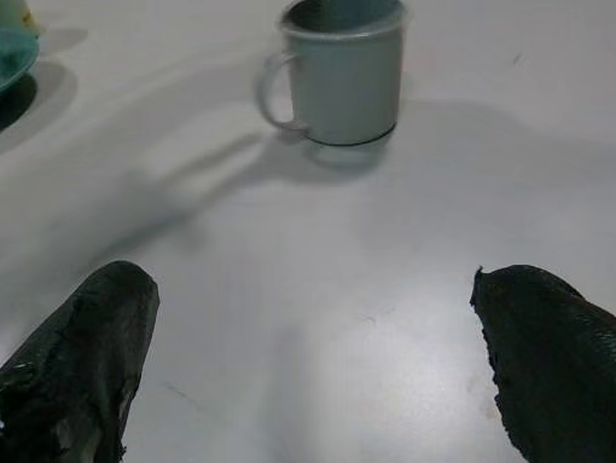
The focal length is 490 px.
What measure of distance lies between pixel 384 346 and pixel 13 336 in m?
0.188

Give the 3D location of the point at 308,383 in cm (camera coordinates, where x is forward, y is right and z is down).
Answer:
(21.3, 0.0, 6.6)

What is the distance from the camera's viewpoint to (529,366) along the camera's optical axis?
8.0 cm

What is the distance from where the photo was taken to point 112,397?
0.072 metres

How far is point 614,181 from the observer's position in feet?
0.942

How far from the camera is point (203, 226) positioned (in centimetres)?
29.5

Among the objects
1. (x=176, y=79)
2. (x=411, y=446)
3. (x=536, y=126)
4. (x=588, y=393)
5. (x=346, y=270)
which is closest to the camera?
(x=588, y=393)

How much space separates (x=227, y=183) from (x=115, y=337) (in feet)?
0.833

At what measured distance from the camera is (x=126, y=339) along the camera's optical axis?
80 millimetres

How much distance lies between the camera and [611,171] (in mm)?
294

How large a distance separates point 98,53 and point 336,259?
39.0 centimetres

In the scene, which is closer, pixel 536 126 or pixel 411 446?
pixel 411 446

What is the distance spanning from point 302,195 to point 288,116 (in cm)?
9.0

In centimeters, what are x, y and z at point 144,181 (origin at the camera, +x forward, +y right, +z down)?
(33.4, -11.3, -3.4)

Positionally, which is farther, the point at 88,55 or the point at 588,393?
the point at 88,55

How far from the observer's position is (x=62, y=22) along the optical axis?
58.5 centimetres

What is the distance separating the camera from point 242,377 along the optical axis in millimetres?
219

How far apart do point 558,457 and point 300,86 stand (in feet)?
0.944

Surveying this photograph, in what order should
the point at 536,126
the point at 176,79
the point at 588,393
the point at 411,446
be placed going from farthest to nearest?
the point at 176,79 → the point at 536,126 → the point at 411,446 → the point at 588,393

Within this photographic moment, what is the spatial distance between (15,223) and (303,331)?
0.702ft

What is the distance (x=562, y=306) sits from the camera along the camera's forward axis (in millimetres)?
77

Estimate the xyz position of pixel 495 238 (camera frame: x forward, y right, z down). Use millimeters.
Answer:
(264, 98, 4)

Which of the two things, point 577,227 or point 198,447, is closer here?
point 198,447
